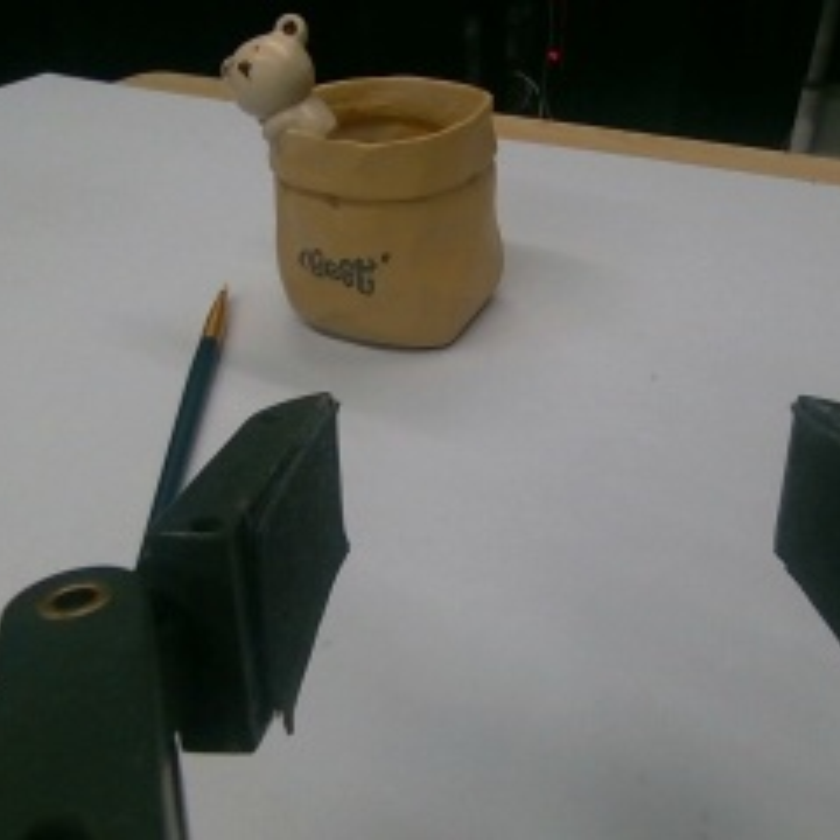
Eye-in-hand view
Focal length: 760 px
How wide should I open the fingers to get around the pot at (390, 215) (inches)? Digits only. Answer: 3.0
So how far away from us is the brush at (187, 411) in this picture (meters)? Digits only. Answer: 0.252
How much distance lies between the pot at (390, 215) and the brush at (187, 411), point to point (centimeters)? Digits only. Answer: 9.3
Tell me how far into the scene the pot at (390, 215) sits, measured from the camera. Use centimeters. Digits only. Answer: 24.5
